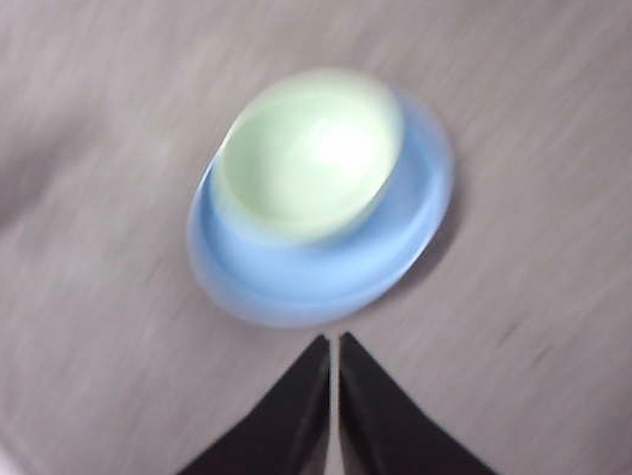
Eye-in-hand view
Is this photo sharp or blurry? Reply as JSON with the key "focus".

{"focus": "blurry"}

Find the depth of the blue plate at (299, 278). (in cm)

41.2 centimeters

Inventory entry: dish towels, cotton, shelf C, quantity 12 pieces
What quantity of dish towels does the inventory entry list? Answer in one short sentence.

The entry lists 12 pieces.

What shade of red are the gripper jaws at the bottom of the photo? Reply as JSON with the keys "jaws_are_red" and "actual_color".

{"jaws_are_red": false, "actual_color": "black"}

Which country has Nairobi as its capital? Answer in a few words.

Kenya

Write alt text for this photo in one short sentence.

A pale green bowl sits on a blue plate on a greyish surface, with dark gripper jaws at the bottom edge.

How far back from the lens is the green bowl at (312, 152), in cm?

45.4 centimeters

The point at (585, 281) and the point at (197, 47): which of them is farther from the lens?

the point at (197, 47)

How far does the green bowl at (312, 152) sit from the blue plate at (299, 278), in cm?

11.2 centimeters

